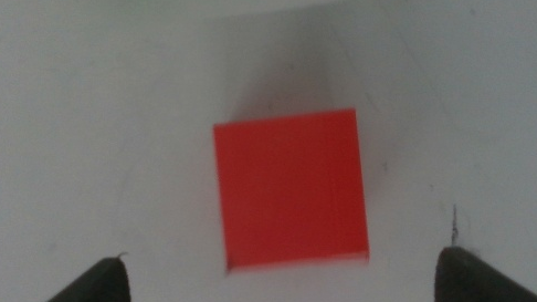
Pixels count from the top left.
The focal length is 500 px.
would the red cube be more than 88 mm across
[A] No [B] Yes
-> [A]
